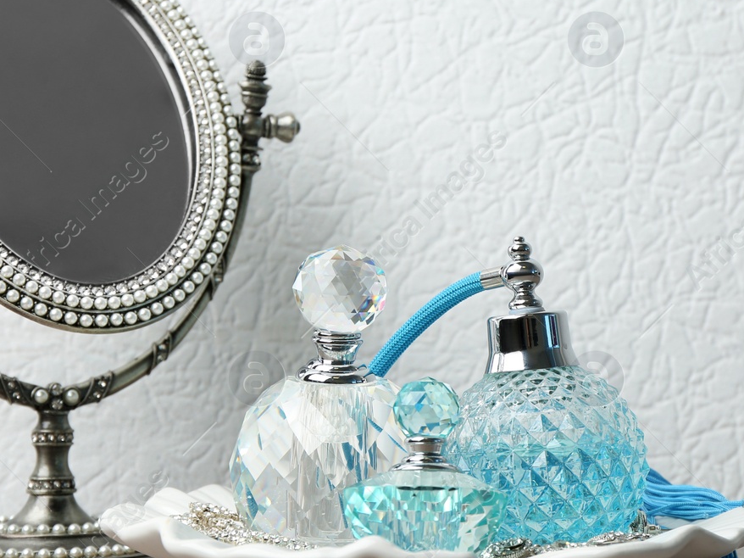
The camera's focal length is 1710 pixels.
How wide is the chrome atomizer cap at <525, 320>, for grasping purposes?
Just about 28 mm.
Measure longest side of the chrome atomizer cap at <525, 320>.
That's around 47 mm.
